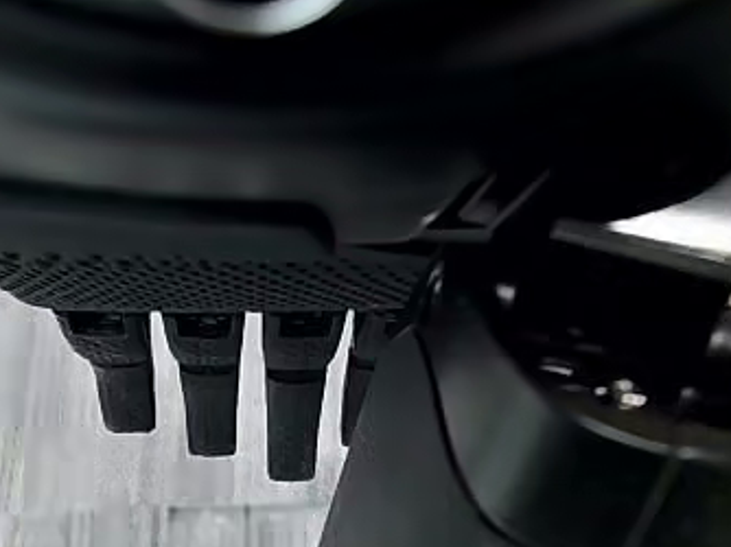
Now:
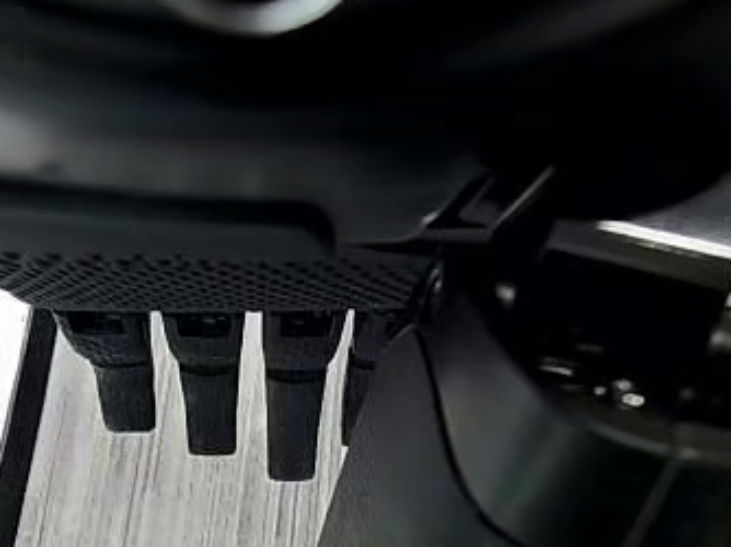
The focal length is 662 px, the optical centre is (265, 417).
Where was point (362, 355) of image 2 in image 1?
on the gripper
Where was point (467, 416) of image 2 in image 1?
on the gripper
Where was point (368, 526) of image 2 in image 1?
on the gripper
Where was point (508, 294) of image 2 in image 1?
on the gripper
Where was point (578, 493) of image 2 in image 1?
on the gripper
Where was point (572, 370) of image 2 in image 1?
on the gripper
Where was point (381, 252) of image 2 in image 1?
on the gripper
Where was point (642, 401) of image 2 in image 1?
on the gripper
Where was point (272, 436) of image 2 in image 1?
on the gripper
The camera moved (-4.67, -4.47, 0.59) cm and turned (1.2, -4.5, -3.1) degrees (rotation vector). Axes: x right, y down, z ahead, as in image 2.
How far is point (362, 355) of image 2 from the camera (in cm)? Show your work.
Same point in image 1: it moves with the camera, so can't triangulate
Depth by eye ≈ 12.8 cm
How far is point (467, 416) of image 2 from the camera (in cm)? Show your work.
Same point in image 1: it moves with the camera, so can't triangulate
Depth by eye ≈ 5.0 cm
